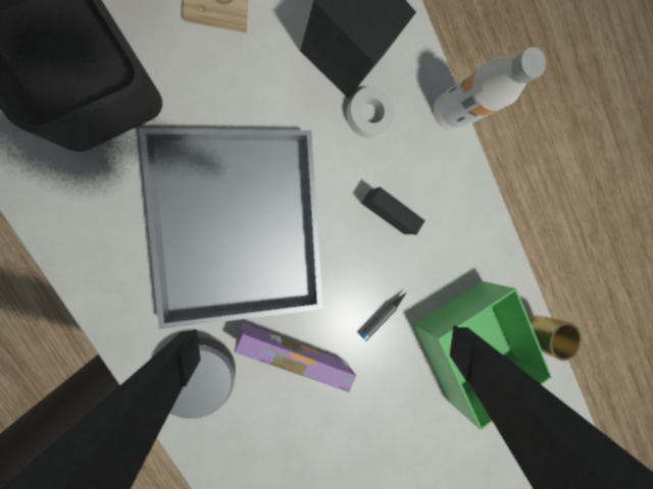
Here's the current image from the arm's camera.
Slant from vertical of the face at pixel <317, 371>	90°
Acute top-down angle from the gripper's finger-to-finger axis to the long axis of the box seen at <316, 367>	25°
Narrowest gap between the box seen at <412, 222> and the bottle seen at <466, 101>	13.6 centimetres
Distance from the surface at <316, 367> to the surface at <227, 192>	23.7 centimetres
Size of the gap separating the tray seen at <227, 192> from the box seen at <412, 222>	6.8 centimetres
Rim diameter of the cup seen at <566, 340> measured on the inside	4.8 centimetres
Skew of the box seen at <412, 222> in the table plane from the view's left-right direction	33°
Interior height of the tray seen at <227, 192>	2.5 centimetres
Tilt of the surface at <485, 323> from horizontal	0°
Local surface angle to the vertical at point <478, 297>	0°
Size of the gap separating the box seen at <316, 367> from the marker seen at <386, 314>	3.7 centimetres
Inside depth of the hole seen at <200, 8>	0.3 centimetres
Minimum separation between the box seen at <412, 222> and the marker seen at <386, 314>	8.0 centimetres
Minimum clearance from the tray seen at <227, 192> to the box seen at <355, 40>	7.7 centimetres
